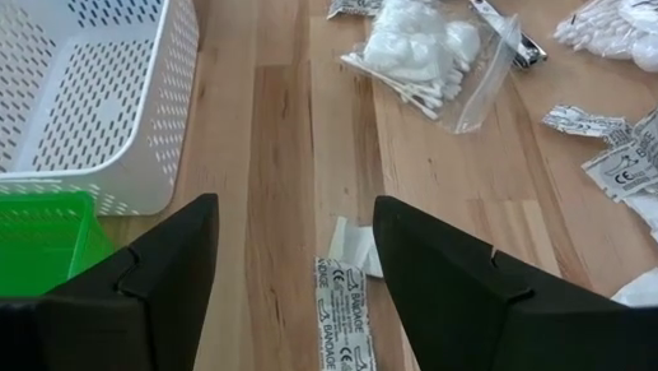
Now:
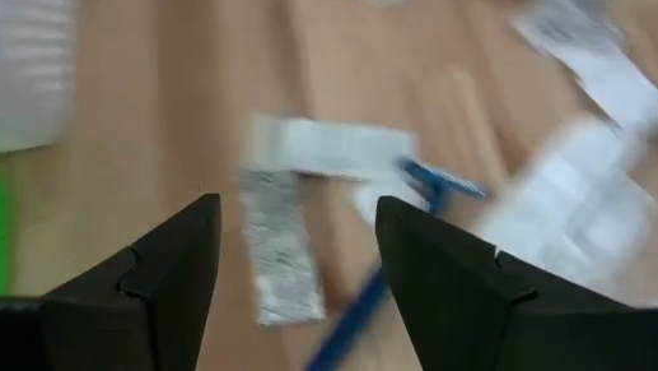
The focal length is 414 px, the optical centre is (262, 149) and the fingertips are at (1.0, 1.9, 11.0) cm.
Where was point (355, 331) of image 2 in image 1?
out of view
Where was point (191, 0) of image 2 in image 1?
[288, 108]
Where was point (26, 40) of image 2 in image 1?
[162, 131]
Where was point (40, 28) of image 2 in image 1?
[170, 121]
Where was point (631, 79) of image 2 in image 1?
out of view
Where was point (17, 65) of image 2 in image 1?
[154, 151]
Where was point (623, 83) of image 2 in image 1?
out of view
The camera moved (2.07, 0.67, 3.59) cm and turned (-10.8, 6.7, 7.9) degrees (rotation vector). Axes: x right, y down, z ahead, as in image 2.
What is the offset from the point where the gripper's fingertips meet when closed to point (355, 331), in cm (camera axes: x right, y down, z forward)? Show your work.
Match in image 1: out of view, so can't triangulate
Estimated depth ≈ 19.1 cm
Right of the camera = (x - centre x) × depth / focal length = (355 - 262) × 19.1 / 414 = 4.3 cm
Down from the camera = (y - centre y) × depth / focal length = (331 - 149) × 19.1 / 414 = 8.4 cm
From the fingertips = (right, down, depth) - fingertips = (4.3, 8.4, 19.1) - (1.0, 1.9, 11.0) = (3.3, 6.5, 8.1) cm
Between the fingers? no
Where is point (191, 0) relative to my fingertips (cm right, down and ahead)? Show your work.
Match in image 1: (288, 108)
Lens distortion: small
Corrected for the turn = (288, 108) rotated by (10.8, -6.7, -7.9) degrees = (228, 27)
Shift in x = 228 - 191 = 37 px
Pixels from centre = 228 - 262 = -34 px
Depth = (focal length × move right - pixels from centre × move ahead) / shift = (414 × 2.07 - (-34) × 3.59) / 37 = (856.98 - (-122.06)) / 37 = 979.04 / 37 = 26.5 cm
Right of the camera = (x - centre x) × depth / focal length = (191 - 262) × 26.5 / 414 = -4.5 cm
Down from the camera = (y - centre y) × depth / focal length = (0 - 149) × 26.5 / 414 = -9.5 cm
From the fingertips = (right, down, depth) - fingertips = (-4.5, -9.5, 26.5) - (1.0, 1.9, 11.0) = (-5.5, -11.4, 15.5) cm
Between the fingers? no
